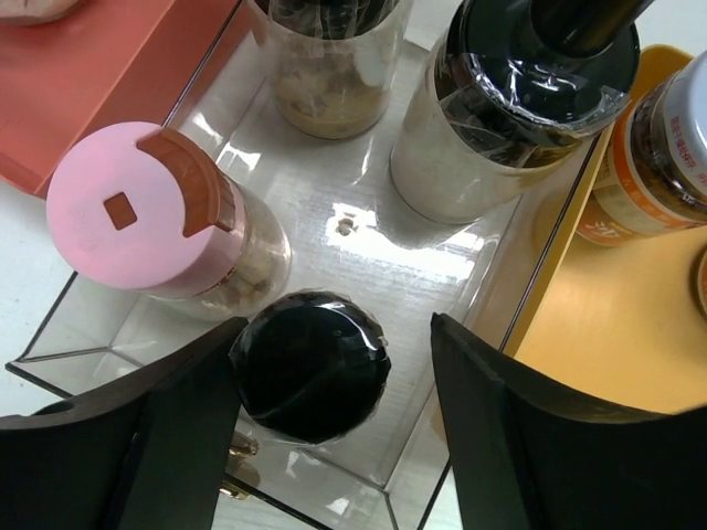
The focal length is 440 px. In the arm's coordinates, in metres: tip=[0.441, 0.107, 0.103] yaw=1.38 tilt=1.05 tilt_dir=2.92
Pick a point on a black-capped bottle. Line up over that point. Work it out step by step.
Black-capped bottle: pixel (313, 364)
Going straight down, the gripper lands at: (340, 324)
Offset right in the image ≈ -0.008 m
Offset up in the image ≈ -0.012 m
Image right, in the arm's axes = (cos(yaw), sin(yaw)) = (cos(1.38), sin(1.38)) = (0.190, 0.982)
Image up, in the arm's axes = (-sin(yaw), cos(yaw)) = (-0.982, 0.190)
Move = offset right × image right + offset up × image up = -0.008 × (0.190, 0.982) + (-0.012) × (-0.982, 0.190) = (0.010, -0.010) m
Target = tip + move = (0.441, 0.107) + (0.010, -0.010) = (0.451, 0.097) m
Length of the move = √(0.010² + (-0.010)²) = 0.014 m
Lined up already (within 0.02 m)? 0.014 < 0.02, so yes
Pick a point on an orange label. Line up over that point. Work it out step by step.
Orange label: pixel (624, 167)
Going straight down, the gripper lands at: (340, 324)
Offset right in the image ≈ 0.114 m
Offset up in the image ≈ 0.062 m
Image right, in the arm's axes = (cos(yaw), sin(yaw)) = (cos(1.38), sin(1.38)) = (0.190, 0.982)
Image up, in the arm's axes = (-sin(yaw), cos(yaw)) = (-0.982, 0.190)
Move = offset right × image right + offset up × image up = 0.114 × (0.190, 0.982) + 0.062 × (-0.982, 0.190) = (-0.039, 0.124) m
Target = tip + move = (0.441, 0.107) + (-0.039, 0.124) = (0.402, 0.231) m
Length of the move = √((-0.039)² + 0.124²) = 0.130 m
Lined up already (within 0.02 m)? 0.130 ≥ 0.02, so no
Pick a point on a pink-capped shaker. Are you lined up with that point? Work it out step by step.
Pink-capped shaker: pixel (138, 210)
Going straight down, the gripper lands at: (340, 324)
Offset right in the image ≈ -0.054 m
Offset up in the image ≈ 0.028 m
Image right, in the arm's axes = (cos(yaw), sin(yaw)) = (cos(1.38), sin(1.38)) = (0.190, 0.982)
Image up, in the arm's axes = (-sin(yaw), cos(yaw)) = (-0.982, 0.190)
Move = offset right × image right + offset up × image up = -0.054 × (0.190, 0.982) + 0.028 × (-0.982, 0.190) = (-0.038, -0.048) m
Target = tip + move = (0.441, 0.107) + (-0.038, -0.048) = (0.403, 0.059) m
Length of the move = √((-0.038)² + (-0.048)²) = 0.061 m
Lined up (within 0.02 m)? 0.061 ≥ 0.02, so no
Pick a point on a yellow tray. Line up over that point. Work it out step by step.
Yellow tray: pixel (597, 331)
Going straight down, the gripper lands at: (340, 324)
Offset right in the image ≈ 0.137 m
Offset up in the image ≈ -0.001 m
Image right, in the arm's axes = (cos(yaw), sin(yaw)) = (cos(1.38), sin(1.38)) = (0.190, 0.982)
Image up, in the arm's axes = (-sin(yaw), cos(yaw)) = (-0.982, 0.190)
Move = offset right × image right + offset up × image up = 0.137 × (0.190, 0.982) + (-0.001) × (-0.982, 0.190) = (0.027, 0.134) m
Target = tip + move = (0.441, 0.107) + (0.027, 0.134) = (0.468, 0.241) m
Length of the move = √(0.027² + 0.134²) = 0.137 m
Lined up already (within 0.02 m)? 0.137 ≥ 0.02, so no
